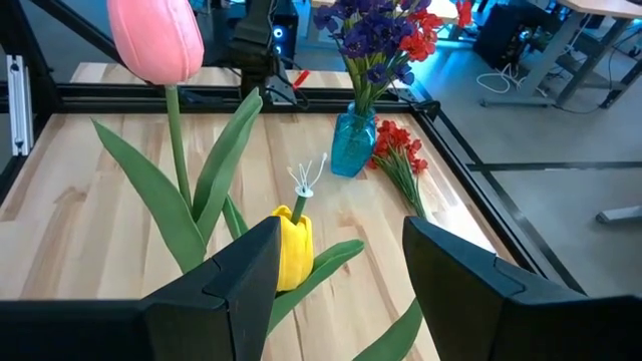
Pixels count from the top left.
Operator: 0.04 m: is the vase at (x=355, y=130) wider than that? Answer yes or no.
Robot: yes
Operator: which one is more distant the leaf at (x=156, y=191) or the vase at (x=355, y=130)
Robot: vase
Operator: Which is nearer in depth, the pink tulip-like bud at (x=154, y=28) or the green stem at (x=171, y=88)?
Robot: pink tulip-like bud
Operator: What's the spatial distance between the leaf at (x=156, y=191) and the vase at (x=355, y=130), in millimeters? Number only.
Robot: 404
